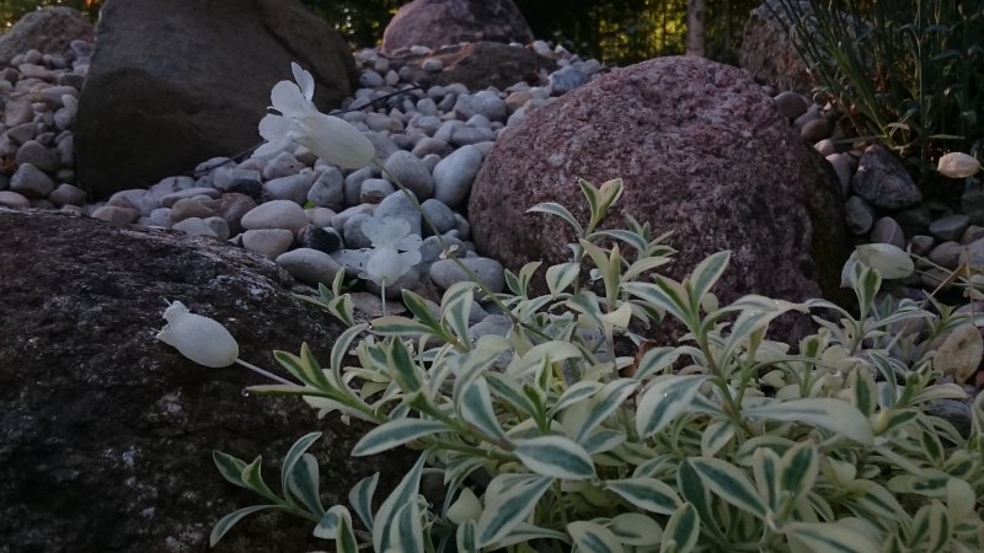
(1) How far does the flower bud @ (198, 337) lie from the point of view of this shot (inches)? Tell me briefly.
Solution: 15.3 inches.
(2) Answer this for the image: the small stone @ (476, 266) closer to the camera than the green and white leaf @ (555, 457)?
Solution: No
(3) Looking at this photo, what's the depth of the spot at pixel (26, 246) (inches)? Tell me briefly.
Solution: 19.7 inches or so.
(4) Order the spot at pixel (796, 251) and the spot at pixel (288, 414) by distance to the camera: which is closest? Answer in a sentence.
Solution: That's the spot at pixel (288, 414).
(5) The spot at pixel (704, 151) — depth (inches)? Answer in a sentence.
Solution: It's about 29.2 inches away.
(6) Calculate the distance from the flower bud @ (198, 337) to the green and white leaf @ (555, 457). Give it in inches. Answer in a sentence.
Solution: I'd say 4.7 inches.
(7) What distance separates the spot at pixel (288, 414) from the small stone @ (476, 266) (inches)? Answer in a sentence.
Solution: It's about 12.7 inches.
